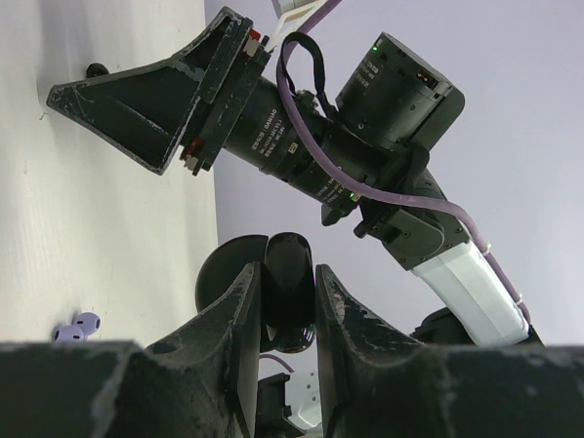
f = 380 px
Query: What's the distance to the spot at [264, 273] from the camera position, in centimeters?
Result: The camera is 14.2cm from the spot at [264, 273].
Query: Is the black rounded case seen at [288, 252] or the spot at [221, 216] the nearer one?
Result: Closer: the black rounded case seen at [288, 252]
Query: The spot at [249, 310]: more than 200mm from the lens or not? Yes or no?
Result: No.
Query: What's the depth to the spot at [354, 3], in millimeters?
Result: Its depth is about 747mm.
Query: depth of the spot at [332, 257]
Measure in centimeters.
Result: It's roughly 82.1cm from the lens.
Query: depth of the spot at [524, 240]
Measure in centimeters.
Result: Its depth is about 81.0cm.
